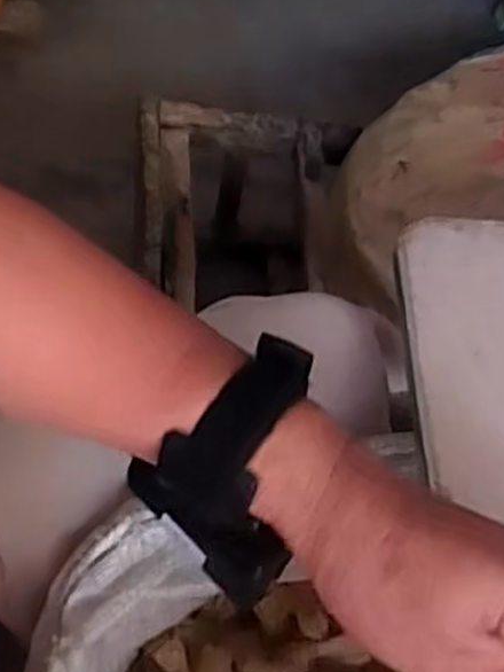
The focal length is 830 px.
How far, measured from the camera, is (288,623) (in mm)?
545

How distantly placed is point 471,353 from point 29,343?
0.738 feet

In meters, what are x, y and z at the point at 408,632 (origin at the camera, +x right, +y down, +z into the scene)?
(0.047, 0.088, 0.276)

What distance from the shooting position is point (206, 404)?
0.965 ft

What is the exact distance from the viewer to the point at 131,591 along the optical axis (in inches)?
15.58

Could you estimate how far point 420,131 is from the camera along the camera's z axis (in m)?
0.723

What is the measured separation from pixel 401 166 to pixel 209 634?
15.75 inches

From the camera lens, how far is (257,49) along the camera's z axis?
48.99 inches

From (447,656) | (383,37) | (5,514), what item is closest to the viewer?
(447,656)

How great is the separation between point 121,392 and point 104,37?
91.4cm

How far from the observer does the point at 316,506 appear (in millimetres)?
285

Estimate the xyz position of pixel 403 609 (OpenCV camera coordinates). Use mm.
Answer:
(46, 81, 275)

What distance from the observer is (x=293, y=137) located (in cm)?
81.5

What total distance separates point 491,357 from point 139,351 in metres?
0.201

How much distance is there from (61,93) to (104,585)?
88.8 cm

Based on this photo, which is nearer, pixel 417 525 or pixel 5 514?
pixel 417 525

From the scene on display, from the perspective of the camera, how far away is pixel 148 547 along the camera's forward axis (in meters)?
0.407

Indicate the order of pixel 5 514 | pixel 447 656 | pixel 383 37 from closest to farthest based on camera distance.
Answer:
pixel 447 656 < pixel 5 514 < pixel 383 37

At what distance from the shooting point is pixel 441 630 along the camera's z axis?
0.898 ft

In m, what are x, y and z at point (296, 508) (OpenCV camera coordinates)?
(0.014, 0.055, 0.289)

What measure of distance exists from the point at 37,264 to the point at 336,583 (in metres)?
0.148

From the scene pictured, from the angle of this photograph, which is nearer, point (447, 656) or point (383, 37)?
point (447, 656)
